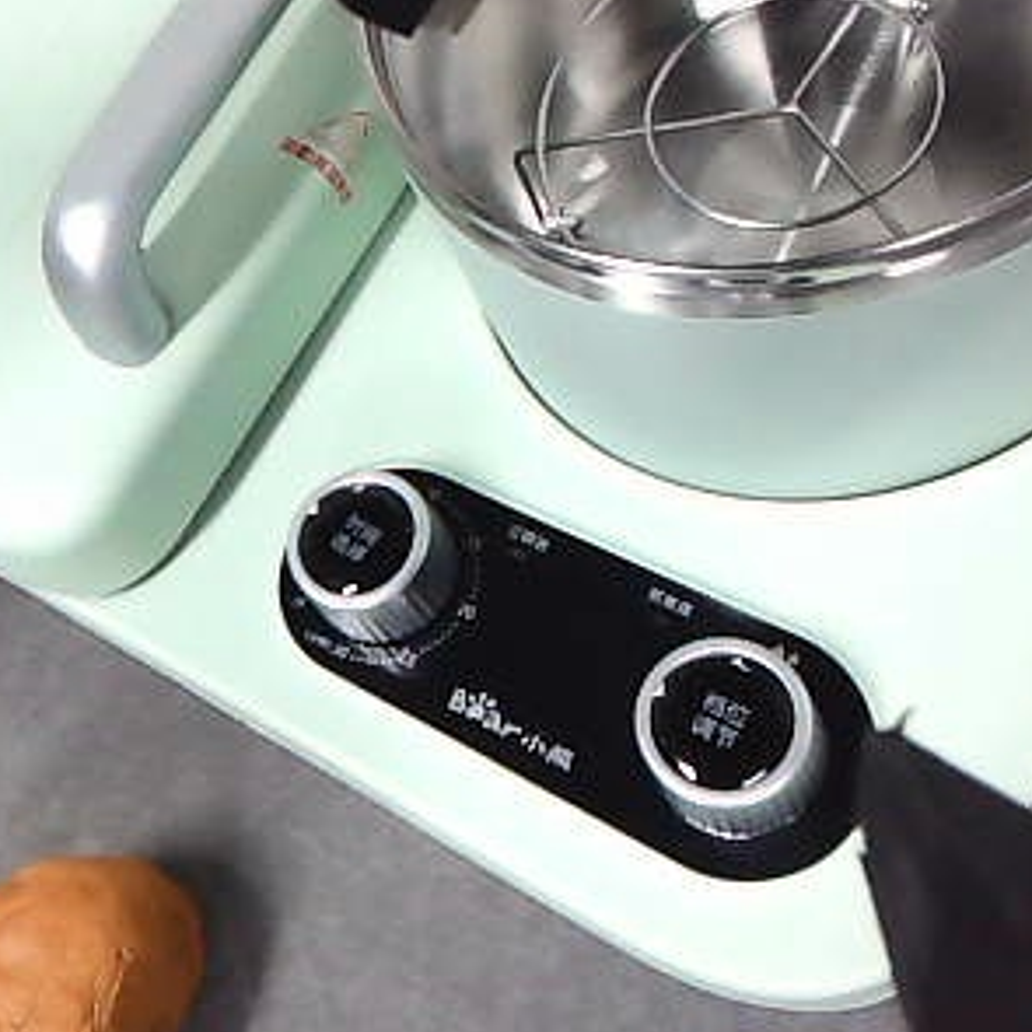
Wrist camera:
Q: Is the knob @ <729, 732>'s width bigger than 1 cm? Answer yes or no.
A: Yes.
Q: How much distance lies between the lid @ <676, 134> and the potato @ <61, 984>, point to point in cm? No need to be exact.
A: 22 cm.
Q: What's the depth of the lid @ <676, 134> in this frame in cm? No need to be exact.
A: 31 cm.
